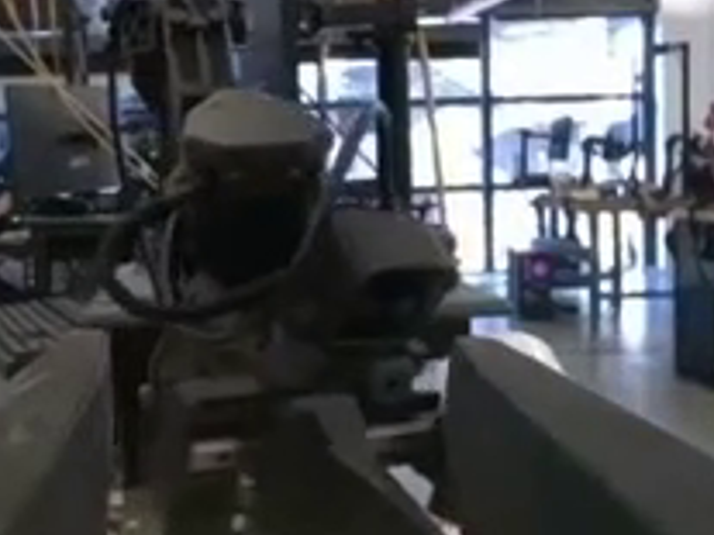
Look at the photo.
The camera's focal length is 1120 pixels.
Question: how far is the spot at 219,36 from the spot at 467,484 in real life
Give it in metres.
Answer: 0.594

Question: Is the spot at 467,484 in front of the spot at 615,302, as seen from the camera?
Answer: yes

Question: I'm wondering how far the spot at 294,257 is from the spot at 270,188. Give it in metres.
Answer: 0.032

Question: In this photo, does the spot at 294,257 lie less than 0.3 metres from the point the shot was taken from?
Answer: no

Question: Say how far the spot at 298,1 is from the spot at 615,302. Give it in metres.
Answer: 4.707

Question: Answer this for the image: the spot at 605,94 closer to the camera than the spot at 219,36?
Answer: no

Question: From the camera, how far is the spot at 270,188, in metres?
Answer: 0.471

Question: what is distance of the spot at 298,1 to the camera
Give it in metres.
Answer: 1.149

